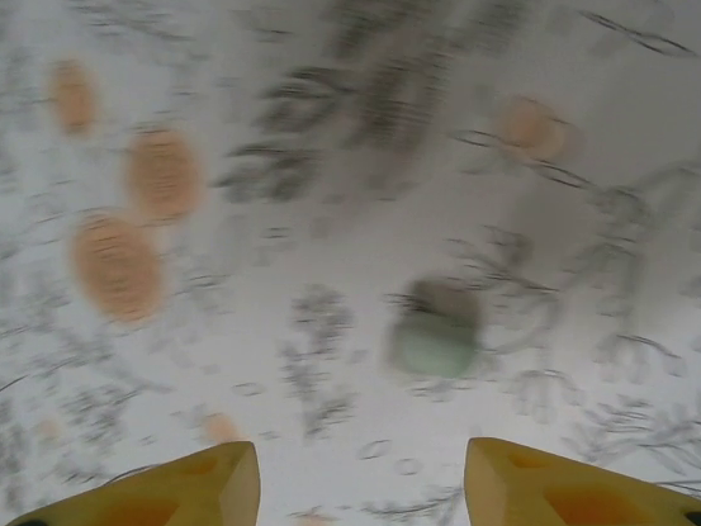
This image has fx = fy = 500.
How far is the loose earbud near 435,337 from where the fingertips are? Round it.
5 centimetres
